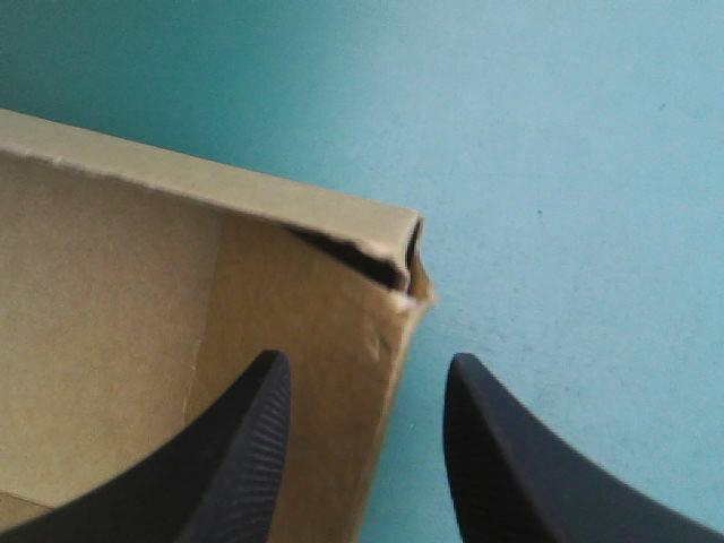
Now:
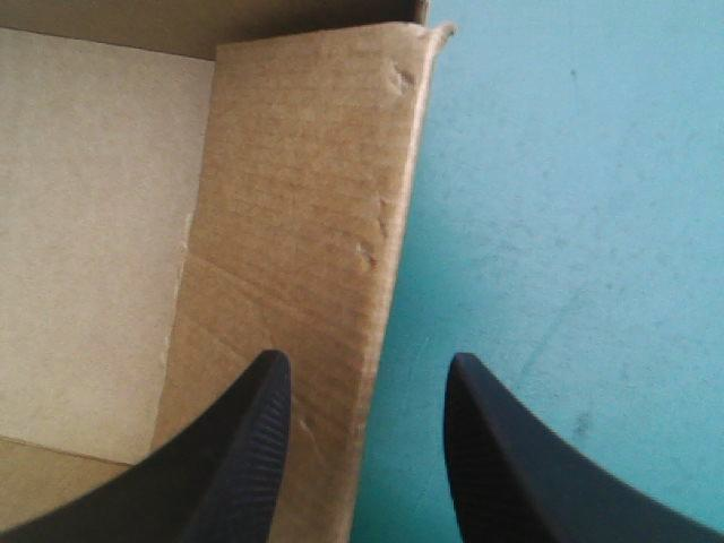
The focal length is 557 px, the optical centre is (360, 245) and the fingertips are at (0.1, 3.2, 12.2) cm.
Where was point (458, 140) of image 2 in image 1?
[446, 257]
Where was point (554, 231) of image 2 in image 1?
[523, 338]
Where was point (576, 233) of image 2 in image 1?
[540, 342]
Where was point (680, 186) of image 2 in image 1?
[625, 309]
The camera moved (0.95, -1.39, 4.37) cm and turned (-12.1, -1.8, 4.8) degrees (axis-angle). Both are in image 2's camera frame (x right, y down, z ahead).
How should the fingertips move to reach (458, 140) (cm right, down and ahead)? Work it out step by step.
Same point in image 1: (446, 257)
Lens distortion: small, but there's too little parallax to triangulate reliably
Estimated depth ~ 22.6 cm
Right of the camera = (x - centre x) * depth / focal length = (458 - 360) * 22.6 / 557 = 4.0 cm
Down from the camera = (y - centre y) * depth / focal length = (140 - 245) * 22.6 / 557 = -4.3 cm
Offset = (right, down, depth) - fingertips = (4.0, -4.3, 22.6) - (0.1, 3.2, 12.2) = (3.9, -7.5, 10.4) cm
Between the fingers? no
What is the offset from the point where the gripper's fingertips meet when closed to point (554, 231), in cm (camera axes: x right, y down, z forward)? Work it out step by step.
Same point in image 1: (523, 338)
Lens distortion: small
With the camera's turn undone = (523, 338) rotated by (12.1, 1.8, -4.8) degrees = (543, 205)
Disparity in y = 205 - 231 = -26 px
Pixels from centre = 205 - 245 = -40 px
Depth = (focal length * move down - pixels from centre * move ahead) / disparity = (557 * (-1.39) - (-40) * 4.37) / (-26) = (-774.23 - (-174.8)) / (-26) = -599.43 / (-26) = 23.1 cm
Right of the camera = (x - centre x) * depth / focal length = (554 - 360) * 23.1 / 557 = 8.0 cm
Down from the camera = (y - centre y) * depth / focal length = (231 - 245) * 23.1 / 557 = -0.6 cm
Offset = (right, down, depth) - fingertips = (8.0, -0.6, 23.1) - (0.1, 3.2, 12.2) = (7.9, -3.8, 10.9) cm
Between the fingers? no
